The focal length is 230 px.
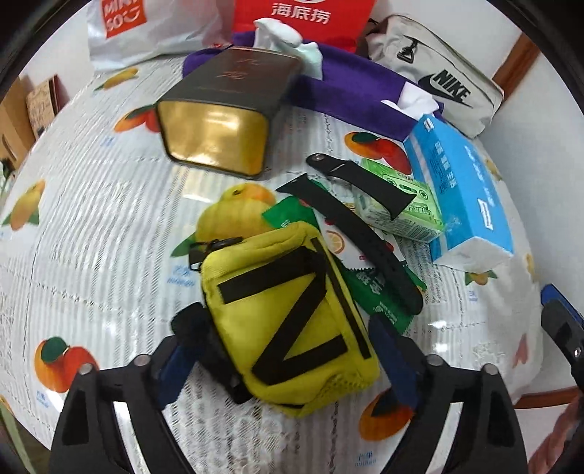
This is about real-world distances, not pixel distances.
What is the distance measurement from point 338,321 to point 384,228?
8.1 cm

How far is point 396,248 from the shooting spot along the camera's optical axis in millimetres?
157

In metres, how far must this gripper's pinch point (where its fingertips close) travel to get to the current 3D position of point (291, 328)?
0.024

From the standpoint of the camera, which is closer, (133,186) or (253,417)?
(253,417)

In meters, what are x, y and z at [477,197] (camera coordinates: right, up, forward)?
(0.156, 0.046, 0.132)

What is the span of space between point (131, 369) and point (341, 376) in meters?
0.095

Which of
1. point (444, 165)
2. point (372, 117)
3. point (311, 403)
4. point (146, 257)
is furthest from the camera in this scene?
point (372, 117)

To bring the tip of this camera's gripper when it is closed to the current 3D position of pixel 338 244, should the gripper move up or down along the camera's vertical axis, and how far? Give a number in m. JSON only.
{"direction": "up", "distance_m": 0.040}

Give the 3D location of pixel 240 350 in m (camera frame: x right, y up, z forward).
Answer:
(-0.023, -0.047, 0.099)

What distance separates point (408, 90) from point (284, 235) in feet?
1.048

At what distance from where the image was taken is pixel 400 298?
0.451ft

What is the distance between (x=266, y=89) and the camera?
0.112 metres

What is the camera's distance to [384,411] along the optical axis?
0.114 m

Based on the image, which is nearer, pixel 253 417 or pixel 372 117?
pixel 253 417

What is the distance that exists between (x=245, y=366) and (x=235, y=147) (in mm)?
129

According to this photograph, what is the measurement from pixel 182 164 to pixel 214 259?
10.0 centimetres

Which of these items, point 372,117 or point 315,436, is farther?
point 372,117

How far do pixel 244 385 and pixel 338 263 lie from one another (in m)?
0.091

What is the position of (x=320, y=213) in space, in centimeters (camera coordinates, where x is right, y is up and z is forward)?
(2.1, 2.6, 14.8)

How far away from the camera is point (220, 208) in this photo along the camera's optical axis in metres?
0.146

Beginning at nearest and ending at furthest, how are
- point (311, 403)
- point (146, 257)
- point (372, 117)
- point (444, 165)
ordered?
point (311, 403)
point (146, 257)
point (444, 165)
point (372, 117)

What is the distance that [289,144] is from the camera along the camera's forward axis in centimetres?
18.2

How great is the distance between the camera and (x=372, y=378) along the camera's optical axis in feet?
0.329

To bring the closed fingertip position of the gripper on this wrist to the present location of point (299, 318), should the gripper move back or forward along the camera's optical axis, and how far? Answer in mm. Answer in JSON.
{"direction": "back", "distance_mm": 22}

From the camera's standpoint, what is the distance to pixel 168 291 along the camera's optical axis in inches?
4.63

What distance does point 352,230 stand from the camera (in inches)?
5.66

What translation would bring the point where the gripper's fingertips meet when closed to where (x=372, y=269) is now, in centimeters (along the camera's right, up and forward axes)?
(5.8, 2.4, 1.5)
